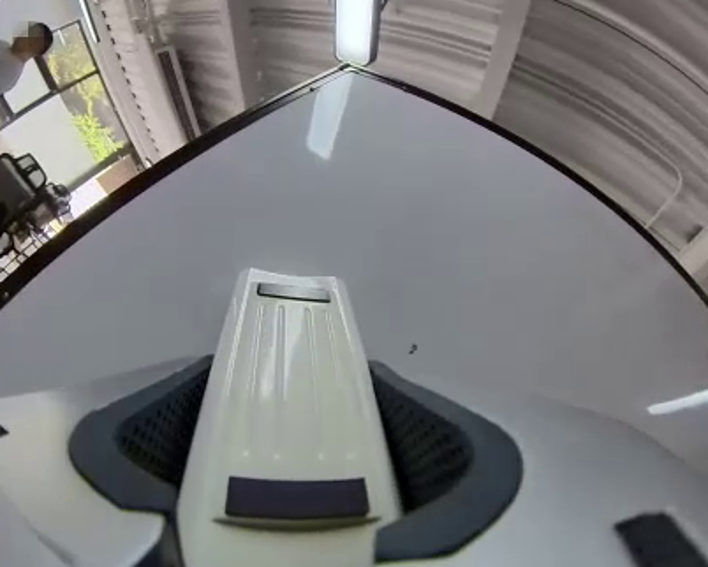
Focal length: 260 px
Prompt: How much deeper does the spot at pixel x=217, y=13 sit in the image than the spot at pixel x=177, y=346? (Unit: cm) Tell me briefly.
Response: My estimate is 106.8 centimetres.

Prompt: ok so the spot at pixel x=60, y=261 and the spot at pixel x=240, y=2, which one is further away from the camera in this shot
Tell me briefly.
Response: The spot at pixel x=240, y=2.

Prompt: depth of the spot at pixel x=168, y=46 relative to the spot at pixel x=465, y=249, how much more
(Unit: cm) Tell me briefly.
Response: 127.7 centimetres farther.

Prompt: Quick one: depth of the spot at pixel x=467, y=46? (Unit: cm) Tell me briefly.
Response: Looks like 94.4 centimetres.

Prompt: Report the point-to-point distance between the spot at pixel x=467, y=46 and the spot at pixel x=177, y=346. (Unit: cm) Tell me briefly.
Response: Straight line: 154.3 centimetres.

